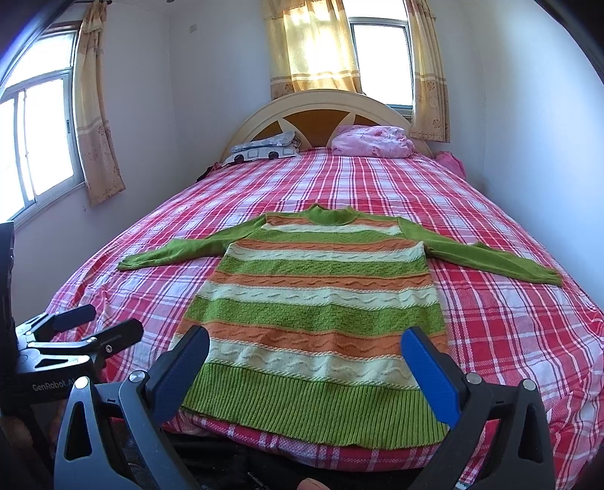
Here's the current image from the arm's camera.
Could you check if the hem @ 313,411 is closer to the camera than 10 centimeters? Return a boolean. False
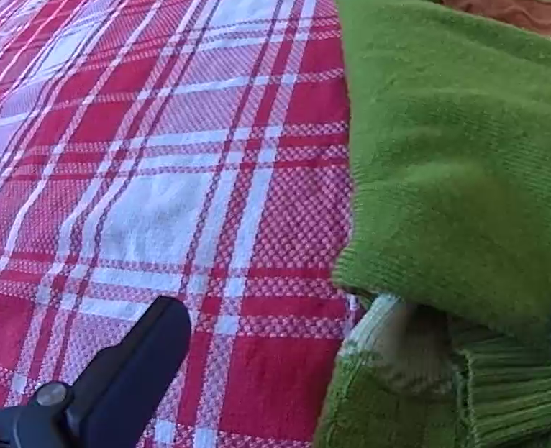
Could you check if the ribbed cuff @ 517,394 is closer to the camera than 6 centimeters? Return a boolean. False
